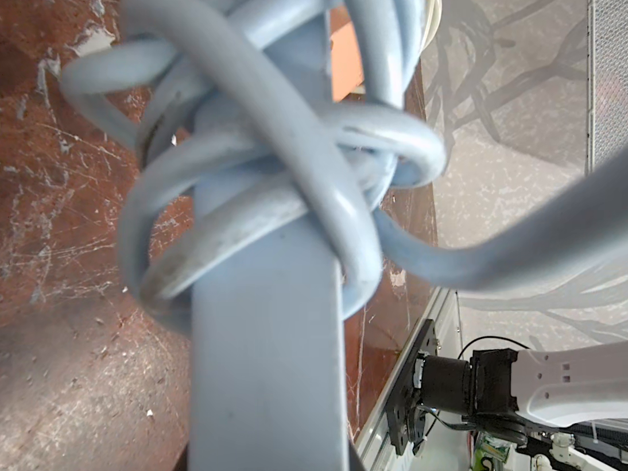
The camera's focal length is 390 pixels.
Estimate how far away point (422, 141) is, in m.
0.072
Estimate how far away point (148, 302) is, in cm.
7.1
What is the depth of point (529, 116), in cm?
62.8
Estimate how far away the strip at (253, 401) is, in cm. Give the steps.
True span ≈ 2.6 cm
Opposite edges: (190, 402), (345, 401)
Span in the image = √((345 − 190)² + (402 − 401)²) = 155 px
Depth = focal length × true span ÷ span in the image = 390 × 2.6 ÷ 155 = 6.5 cm
